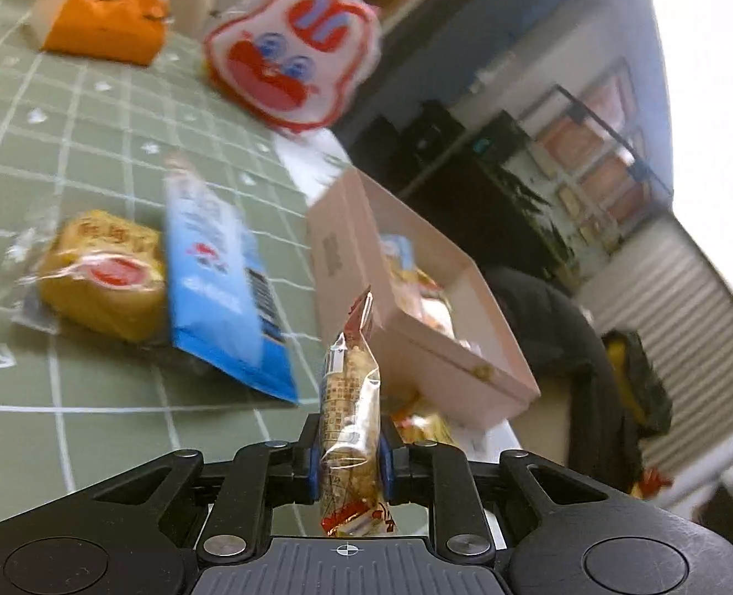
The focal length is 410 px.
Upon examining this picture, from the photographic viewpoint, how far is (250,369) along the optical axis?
0.625ft

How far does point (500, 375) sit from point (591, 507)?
0.836ft

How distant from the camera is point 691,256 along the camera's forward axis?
3.44 meters

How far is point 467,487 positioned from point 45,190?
0.25 metres

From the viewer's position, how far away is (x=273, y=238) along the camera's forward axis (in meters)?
0.33

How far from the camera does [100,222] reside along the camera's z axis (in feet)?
0.52

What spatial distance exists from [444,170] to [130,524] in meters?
2.48

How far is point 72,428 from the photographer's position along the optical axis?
123mm

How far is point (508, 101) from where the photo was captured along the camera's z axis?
7.124 ft

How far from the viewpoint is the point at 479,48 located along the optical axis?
2373mm

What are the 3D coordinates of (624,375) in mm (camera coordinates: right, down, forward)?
(1362, 381, 1838)

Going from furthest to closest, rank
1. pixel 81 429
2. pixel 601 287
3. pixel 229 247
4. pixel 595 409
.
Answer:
pixel 601 287, pixel 595 409, pixel 229 247, pixel 81 429

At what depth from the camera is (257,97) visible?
47.3cm

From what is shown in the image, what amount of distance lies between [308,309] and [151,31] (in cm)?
36.1

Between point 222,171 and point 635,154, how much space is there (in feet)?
7.35

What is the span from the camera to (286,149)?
489 mm

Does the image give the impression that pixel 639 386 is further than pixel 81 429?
Yes

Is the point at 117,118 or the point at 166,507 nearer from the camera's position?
the point at 166,507

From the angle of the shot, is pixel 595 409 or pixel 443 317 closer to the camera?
pixel 443 317

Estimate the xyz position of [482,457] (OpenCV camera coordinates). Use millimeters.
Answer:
(106, 142, 341)

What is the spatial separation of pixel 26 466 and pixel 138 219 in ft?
0.55

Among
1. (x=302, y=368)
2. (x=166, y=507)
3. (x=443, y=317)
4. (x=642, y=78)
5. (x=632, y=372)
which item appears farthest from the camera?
(x=642, y=78)

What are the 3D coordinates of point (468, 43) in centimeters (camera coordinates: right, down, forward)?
(74.1, -180.7, 246.9)
